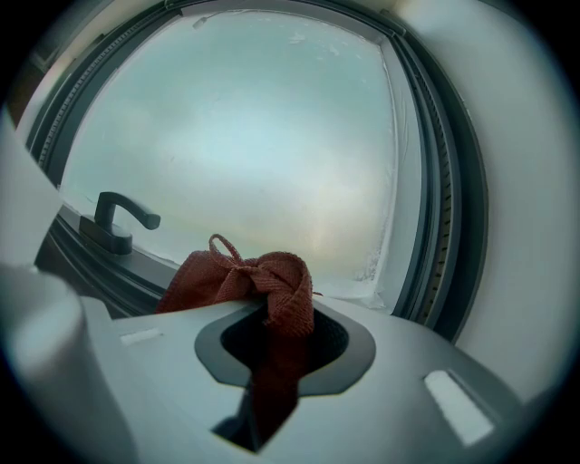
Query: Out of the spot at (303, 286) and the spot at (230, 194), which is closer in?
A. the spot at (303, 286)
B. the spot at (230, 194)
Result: A
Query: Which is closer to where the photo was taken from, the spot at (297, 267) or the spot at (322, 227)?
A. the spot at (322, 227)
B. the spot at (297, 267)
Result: B
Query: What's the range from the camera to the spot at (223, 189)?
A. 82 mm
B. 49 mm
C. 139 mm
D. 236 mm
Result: C
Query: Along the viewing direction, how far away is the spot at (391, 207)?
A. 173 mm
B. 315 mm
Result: A
